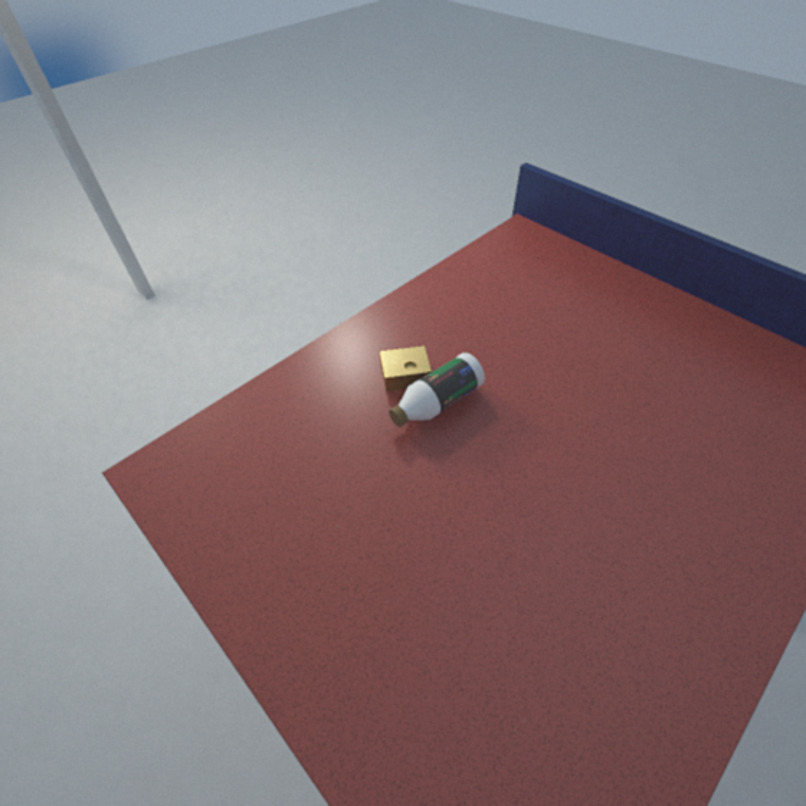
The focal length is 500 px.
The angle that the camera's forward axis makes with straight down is 39°.
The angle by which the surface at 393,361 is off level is 0°.
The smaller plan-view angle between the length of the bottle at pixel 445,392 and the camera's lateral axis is 39°.
